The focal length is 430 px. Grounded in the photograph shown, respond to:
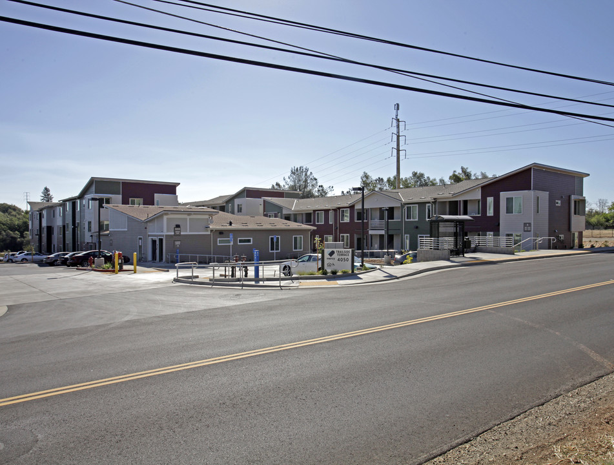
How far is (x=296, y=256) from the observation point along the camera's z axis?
4644cm

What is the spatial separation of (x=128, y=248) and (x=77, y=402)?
1670 inches

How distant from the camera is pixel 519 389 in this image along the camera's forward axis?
20.8 feet

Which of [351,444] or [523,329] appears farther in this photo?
[523,329]

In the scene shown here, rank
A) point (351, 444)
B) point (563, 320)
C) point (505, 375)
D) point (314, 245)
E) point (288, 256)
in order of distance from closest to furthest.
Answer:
point (351, 444) < point (505, 375) < point (563, 320) < point (288, 256) < point (314, 245)

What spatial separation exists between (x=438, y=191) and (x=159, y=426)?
4523cm

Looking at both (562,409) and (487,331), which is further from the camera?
(487,331)

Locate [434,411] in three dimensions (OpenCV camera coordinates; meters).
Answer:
(1.68, 2.35, 5.61)

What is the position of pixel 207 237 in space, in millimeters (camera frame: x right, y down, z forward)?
(-9461, 461, 40656)

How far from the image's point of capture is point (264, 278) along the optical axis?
73.4ft

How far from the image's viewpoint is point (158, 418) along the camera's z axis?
5.45m

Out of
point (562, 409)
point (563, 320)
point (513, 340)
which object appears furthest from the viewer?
point (563, 320)

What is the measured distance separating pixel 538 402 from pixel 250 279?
17407 millimetres

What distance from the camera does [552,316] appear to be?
10922 mm

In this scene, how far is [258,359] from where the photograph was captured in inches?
308

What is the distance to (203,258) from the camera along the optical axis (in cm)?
4012

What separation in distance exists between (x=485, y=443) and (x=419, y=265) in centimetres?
2132

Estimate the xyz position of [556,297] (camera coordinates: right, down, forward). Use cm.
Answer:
(797, 207, 1363)

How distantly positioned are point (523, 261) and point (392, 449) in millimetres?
25897

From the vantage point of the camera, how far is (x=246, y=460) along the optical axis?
447cm

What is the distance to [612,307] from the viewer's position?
11.9 m

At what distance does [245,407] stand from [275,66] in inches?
271

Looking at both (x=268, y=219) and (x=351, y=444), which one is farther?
(x=268, y=219)
